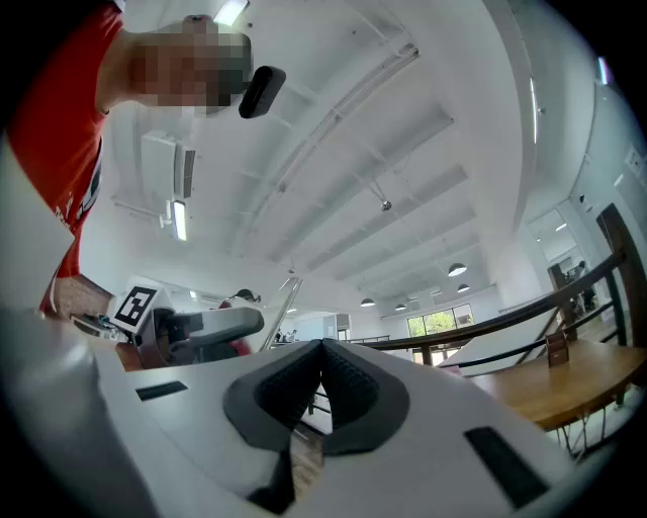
<question>Check whether point 407,285 lies at a greater depth than point 259,249. Write 1 for yes and 0 for no.</question>
<answer>1</answer>
<question>For this image, is the camera closer to point 410,292 or not, when compared with point 309,178? Write 1 for yes and 0 for no.</question>
<answer>0</answer>
<question>closer one? point 437,210 / point 425,270</question>
<answer>point 437,210</answer>
<question>What depth would a depth sensor at the camera report for point 214,325? I need it in m.</question>
<answer>0.14 metres</answer>
<question>How much is the distance from point 259,249 to point 437,210? I need it in m.</question>
<answer>4.95 metres</answer>
<question>Taking depth into account, what's the distance between point 407,285 and point 425,270? I need it in m.</question>
<answer>1.21 metres</answer>
